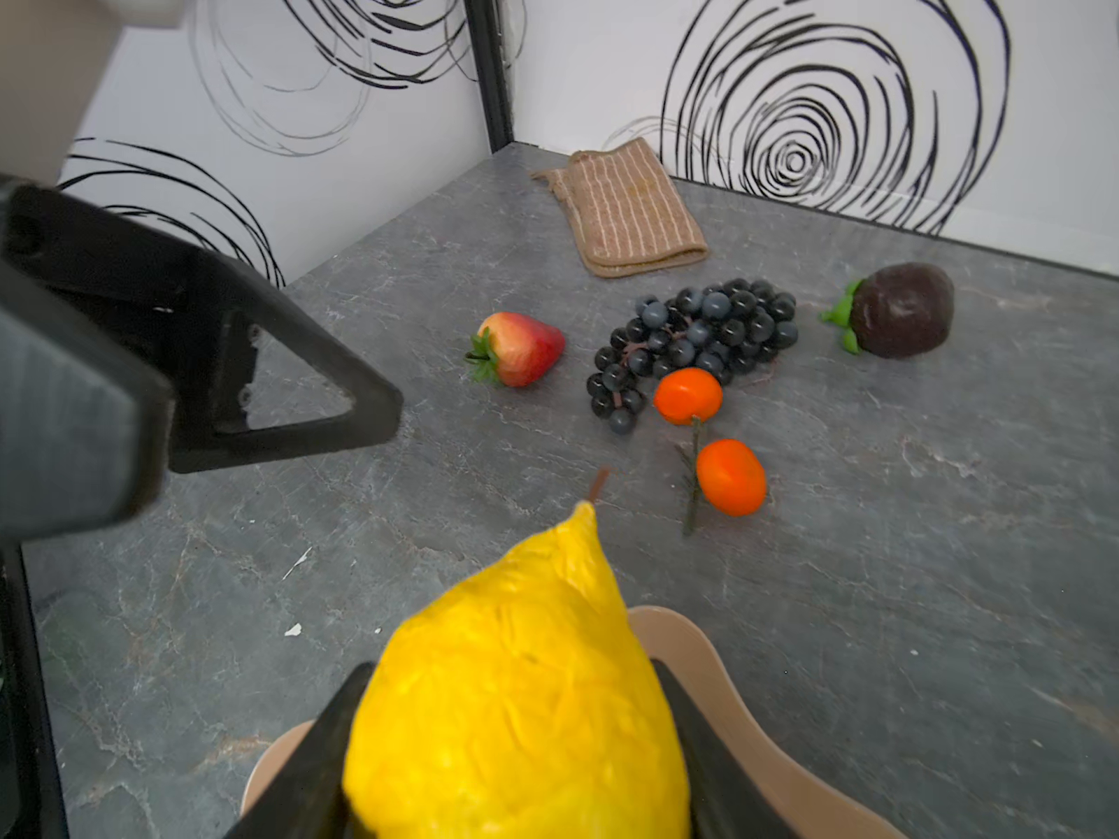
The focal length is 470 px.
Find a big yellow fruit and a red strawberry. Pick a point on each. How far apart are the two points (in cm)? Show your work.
Big yellow fruit: pixel (515, 732), depth ≈ 5.8 cm
Red strawberry: pixel (515, 345), depth ≈ 35.7 cm
Difference across the image ≈ 8.7 cm
Depth difference = 35.7 − 5.8 = 29.9 cm
Distance = √(difference across the image² + depth difference²) = √(8.7² + 29.9²) = 31.1 cm
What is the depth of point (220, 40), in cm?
48.8
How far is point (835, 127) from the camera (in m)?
0.463
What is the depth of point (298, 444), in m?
0.142
